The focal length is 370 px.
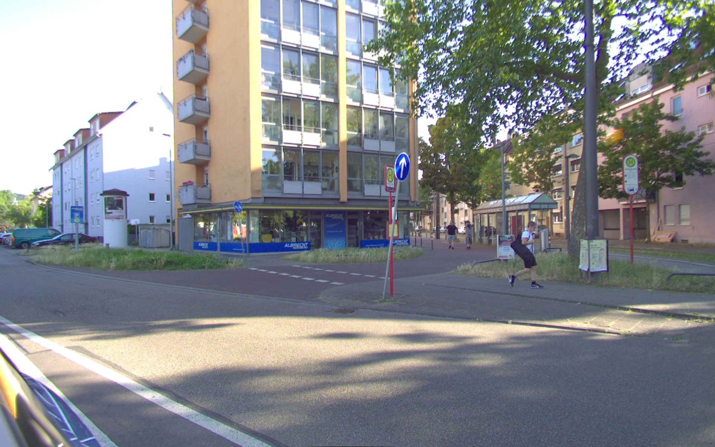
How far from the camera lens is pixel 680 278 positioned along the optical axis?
9359 millimetres

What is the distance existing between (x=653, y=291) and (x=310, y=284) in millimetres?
8865

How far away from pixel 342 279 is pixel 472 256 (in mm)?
9530

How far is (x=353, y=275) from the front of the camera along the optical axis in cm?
1285

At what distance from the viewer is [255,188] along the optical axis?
777 inches

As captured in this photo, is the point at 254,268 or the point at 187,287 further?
the point at 254,268

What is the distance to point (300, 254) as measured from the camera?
2132 cm

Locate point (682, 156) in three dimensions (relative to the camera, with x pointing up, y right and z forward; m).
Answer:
(4.19, 21.62, 24.33)

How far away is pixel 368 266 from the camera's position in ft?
51.8

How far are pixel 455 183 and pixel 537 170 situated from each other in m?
16.0

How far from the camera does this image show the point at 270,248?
69.4 feet

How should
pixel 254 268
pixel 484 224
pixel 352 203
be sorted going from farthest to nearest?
pixel 484 224, pixel 352 203, pixel 254 268

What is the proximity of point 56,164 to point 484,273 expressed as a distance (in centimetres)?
7865

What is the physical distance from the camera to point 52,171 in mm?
65552

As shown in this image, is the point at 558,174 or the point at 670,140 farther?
the point at 558,174

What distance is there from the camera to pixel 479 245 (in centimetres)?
2705

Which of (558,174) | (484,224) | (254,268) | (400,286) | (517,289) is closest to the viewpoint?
(517,289)

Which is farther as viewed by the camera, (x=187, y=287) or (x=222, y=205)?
(x=222, y=205)

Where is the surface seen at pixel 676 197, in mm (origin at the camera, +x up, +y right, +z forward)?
(1821, 25158, 28768)

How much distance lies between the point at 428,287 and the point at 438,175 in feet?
75.1

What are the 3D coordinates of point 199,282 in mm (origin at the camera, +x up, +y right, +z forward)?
(-1834, -4784, 11616)

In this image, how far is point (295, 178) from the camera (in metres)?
22.3

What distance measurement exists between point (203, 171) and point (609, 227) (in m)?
39.1
